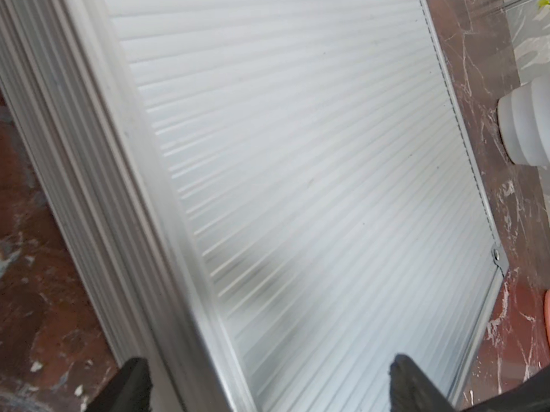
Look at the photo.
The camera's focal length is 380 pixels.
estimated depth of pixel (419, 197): 7.1 inches
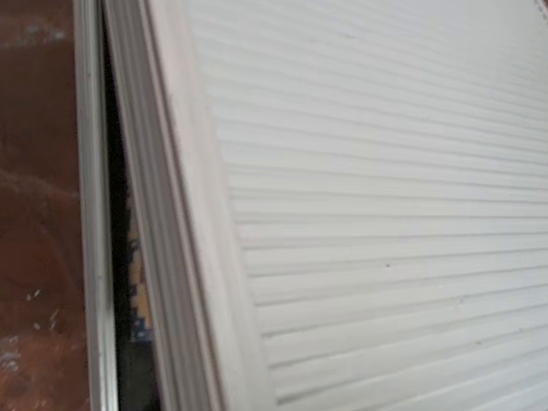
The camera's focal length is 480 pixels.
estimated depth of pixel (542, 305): 4.6 inches
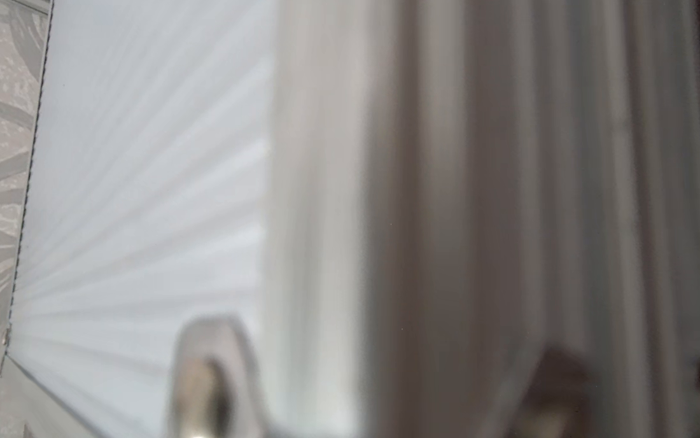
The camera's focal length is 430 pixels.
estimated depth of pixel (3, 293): 21.2 inches
